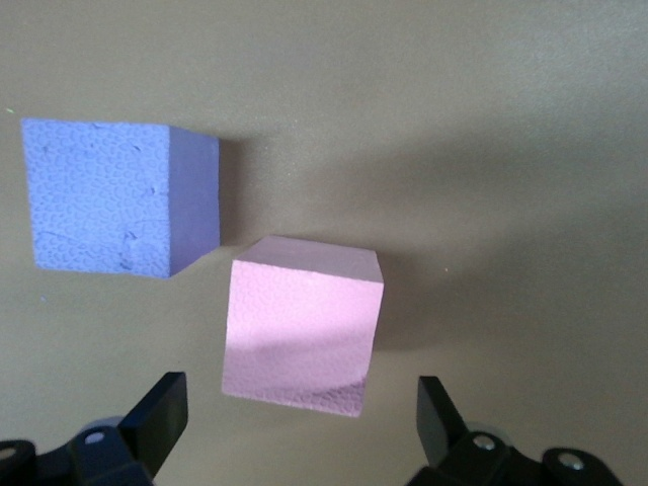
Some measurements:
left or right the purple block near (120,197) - Left.
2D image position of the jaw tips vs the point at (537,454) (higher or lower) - Higher.
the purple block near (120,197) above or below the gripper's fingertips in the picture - Above.
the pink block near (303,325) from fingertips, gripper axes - Right: 0.0 in, then up: 1.3 in, then back: 0.2 in.
